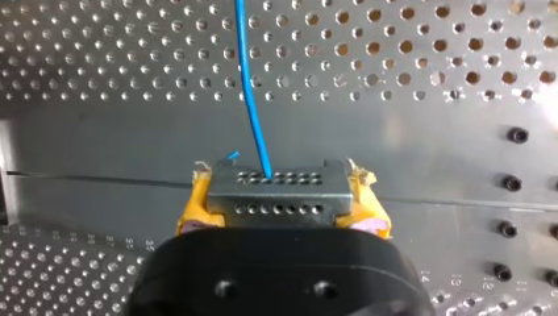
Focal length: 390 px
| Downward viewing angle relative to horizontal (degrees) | 70° |
